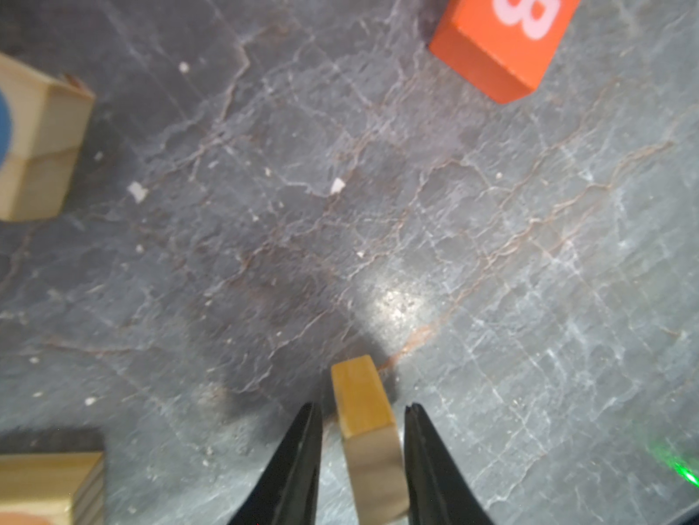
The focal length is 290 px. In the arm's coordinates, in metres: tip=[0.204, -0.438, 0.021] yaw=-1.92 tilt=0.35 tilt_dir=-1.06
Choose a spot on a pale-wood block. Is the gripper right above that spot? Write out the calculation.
Pale-wood block: at (359, 386)
Spot straight below the gripper: (360, 420)
Gap right in the image ≈ -0.001 m
Gap up in the image ≈ 0.015 m
Image right, in the arm's axes = (cos(yaw), sin(yaw)) = (cos(-1.92), sin(-1.92)) = (-0.342, -0.940)
Image up, in the arm's axes = (-sin(yaw), cos(yaw)) = (0.940, -0.342)
Move = gap right · image right + gap up · image up = -0.001 · (-0.342, -0.940) + 0.015 · (0.940, -0.342) = (0.014, -0.004) m
New position = tip + move = (0.204, -0.438) + (0.014, -0.004) = (0.218, -0.442) m
Length of the move = √(0.014² + (-0.004)²) = 0.015 m
Lined up (within 0.02 m)? 0.015 < 0.02, so yes
